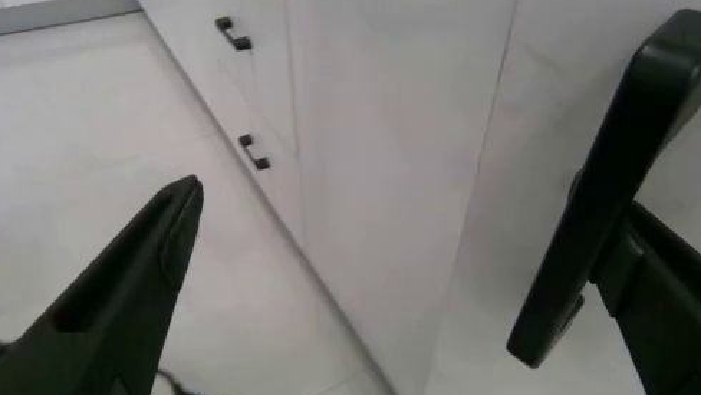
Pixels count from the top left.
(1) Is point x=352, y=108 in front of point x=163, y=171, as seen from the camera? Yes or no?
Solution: yes
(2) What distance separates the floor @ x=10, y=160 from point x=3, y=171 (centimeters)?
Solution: 4.4
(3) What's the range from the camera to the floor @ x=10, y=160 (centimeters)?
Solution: 118.2
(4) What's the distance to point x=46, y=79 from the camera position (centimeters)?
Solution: 146.8
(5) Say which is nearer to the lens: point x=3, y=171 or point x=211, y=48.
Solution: point x=211, y=48
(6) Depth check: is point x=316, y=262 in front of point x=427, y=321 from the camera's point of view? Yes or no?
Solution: no
